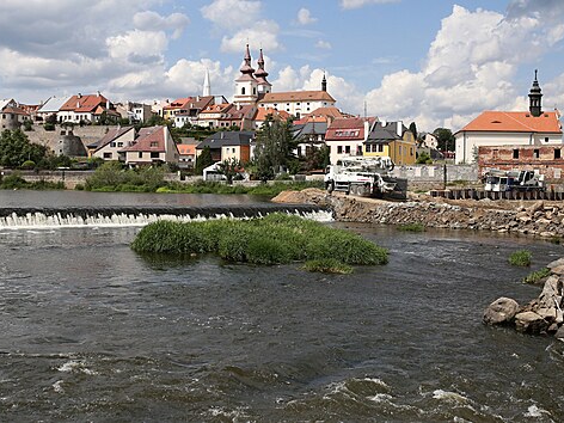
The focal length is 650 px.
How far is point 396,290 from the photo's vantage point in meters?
20.8

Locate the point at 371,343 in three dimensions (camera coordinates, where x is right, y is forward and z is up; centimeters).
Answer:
(203, 1483, -301)

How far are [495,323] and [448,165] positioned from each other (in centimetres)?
5680

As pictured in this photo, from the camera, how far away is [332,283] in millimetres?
21580

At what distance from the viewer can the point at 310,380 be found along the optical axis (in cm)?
1236

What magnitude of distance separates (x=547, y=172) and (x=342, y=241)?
149 ft

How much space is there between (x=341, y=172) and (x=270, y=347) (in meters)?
44.8

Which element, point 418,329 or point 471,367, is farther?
point 418,329

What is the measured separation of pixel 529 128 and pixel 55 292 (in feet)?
225

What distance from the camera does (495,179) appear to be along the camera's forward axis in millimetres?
54531

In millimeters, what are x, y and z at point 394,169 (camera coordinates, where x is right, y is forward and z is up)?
(12608, 72464, 4736)

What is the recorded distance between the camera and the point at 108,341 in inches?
574

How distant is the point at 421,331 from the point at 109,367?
7.35 metres

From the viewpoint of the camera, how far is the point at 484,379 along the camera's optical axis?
12.3m

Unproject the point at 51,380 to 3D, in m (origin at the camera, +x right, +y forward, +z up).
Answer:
(-4.12, 12.00, -3.03)

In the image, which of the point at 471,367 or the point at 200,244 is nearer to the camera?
the point at 471,367

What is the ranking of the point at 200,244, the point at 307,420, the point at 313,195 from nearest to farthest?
the point at 307,420
the point at 200,244
the point at 313,195

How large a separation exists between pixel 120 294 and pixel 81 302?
1.46 m

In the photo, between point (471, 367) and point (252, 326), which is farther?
point (252, 326)

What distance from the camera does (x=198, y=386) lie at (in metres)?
11.9

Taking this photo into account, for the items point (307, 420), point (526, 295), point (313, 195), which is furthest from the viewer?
point (313, 195)

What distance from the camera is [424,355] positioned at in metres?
13.8

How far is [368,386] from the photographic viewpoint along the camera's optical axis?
39.2 feet
